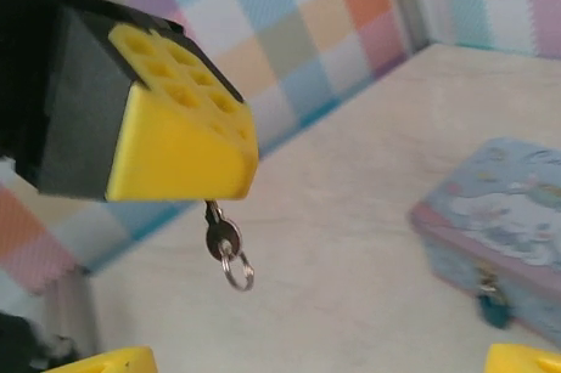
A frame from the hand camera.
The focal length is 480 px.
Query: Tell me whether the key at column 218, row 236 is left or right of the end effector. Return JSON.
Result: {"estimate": "left"}
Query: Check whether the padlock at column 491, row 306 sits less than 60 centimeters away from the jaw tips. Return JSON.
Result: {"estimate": true}
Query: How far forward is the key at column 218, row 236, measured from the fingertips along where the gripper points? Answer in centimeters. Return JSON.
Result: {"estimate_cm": 6.1}
